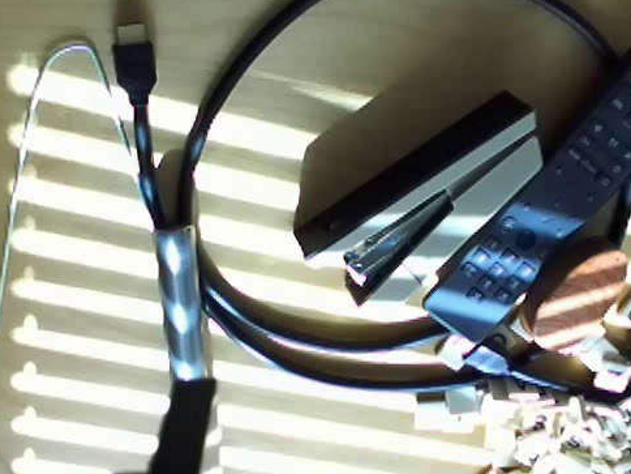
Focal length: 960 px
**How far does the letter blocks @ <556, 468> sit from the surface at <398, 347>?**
about 14.2 cm

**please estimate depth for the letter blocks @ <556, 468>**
about 61.0 cm

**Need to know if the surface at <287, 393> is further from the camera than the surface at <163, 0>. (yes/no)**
yes

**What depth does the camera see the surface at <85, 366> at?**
about 54.4 cm

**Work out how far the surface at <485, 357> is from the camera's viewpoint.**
about 56.6 cm

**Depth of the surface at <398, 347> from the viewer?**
about 56.3 cm

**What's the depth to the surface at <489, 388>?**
about 58.3 cm

